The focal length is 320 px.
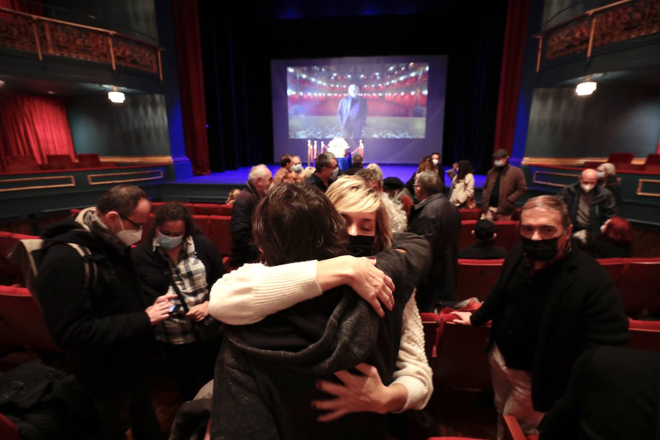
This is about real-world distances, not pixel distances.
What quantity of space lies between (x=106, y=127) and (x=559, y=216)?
39.2 feet

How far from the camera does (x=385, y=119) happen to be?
445 inches

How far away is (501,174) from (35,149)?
12.6m

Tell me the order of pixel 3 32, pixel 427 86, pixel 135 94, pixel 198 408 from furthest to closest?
pixel 427 86, pixel 135 94, pixel 3 32, pixel 198 408

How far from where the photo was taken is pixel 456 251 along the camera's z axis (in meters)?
2.53

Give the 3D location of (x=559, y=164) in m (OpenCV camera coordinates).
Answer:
(5.60, -1.37, 7.92)

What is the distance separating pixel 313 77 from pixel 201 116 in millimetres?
4216

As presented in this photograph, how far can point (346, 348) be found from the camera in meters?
0.61

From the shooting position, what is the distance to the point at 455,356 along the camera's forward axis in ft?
6.18

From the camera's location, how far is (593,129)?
786 cm

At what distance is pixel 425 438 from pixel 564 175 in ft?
21.4

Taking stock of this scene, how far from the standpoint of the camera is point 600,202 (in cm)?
337

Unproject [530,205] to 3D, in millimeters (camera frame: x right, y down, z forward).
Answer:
(939, -66, 1520)

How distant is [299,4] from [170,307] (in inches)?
421

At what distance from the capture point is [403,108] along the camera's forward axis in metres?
11.2

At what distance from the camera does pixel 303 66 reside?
1159 cm

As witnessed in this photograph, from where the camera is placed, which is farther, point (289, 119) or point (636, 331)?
point (289, 119)

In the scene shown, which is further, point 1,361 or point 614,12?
point 614,12

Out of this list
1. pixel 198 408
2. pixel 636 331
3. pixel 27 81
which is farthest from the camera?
pixel 27 81

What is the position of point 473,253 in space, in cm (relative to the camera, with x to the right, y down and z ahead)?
(117, 27, 264)

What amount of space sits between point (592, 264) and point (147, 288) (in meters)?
2.13

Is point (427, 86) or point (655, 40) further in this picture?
point (427, 86)

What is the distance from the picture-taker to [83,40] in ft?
23.2
